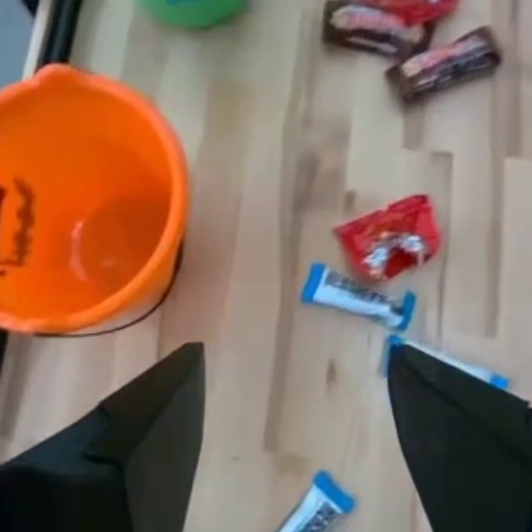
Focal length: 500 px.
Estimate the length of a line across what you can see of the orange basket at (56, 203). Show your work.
True size ≈ 16.4 cm
Edge pixels: (24, 331), (88, 74)
Size in pixels = √((88 - 24)² + (331 - 74)²) = 265 px
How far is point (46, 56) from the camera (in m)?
0.460
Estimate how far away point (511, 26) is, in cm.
44.4
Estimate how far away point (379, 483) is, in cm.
38.1
